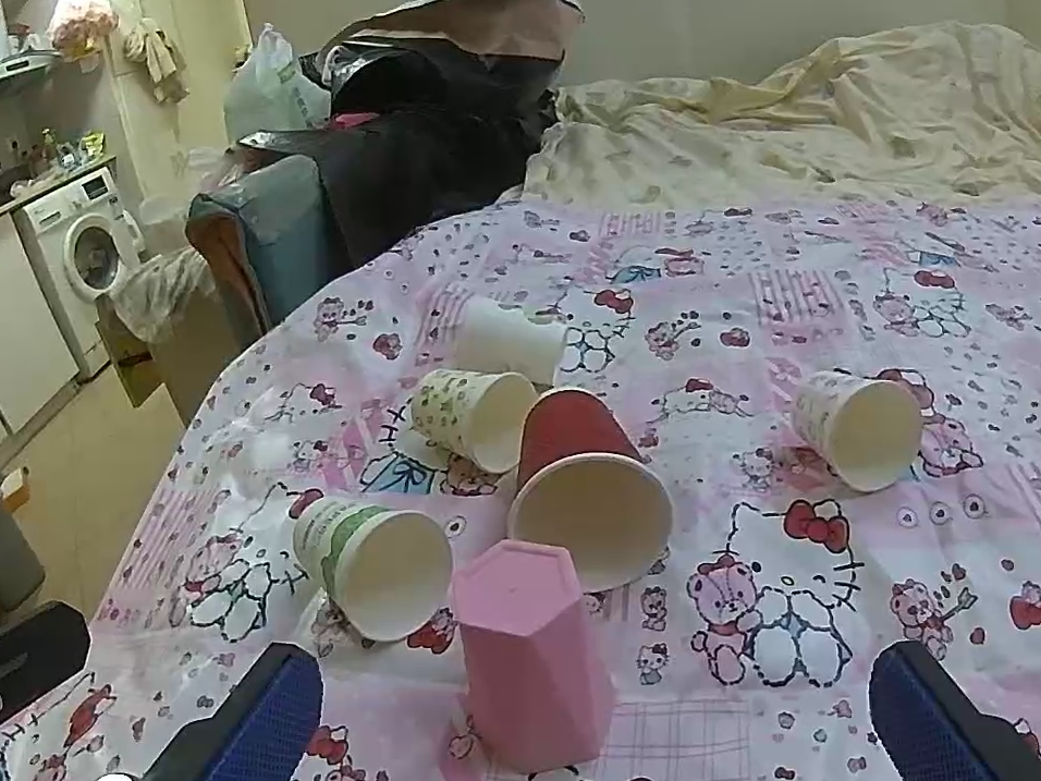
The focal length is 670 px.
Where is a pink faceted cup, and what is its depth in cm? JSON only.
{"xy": [529, 656], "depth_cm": 23.6}
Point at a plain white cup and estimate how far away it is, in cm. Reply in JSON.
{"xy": [507, 340], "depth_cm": 52.4}
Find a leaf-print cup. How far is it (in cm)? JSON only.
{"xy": [476, 413], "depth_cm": 42.8}
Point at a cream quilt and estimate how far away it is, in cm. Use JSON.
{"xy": [893, 123], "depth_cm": 114.1}
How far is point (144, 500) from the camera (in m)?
1.425
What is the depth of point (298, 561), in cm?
36.7
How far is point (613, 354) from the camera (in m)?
0.588
